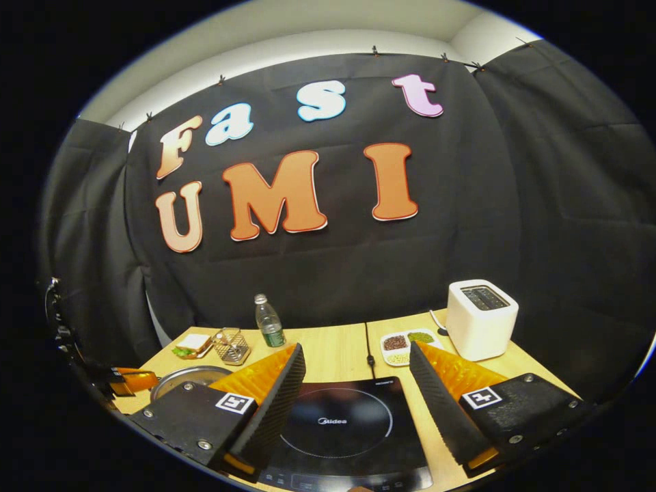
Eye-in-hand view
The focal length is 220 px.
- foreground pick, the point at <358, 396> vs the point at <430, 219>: the point at <358, 396>
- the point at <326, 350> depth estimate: 0.581 metres
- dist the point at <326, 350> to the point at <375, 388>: 0.260 metres
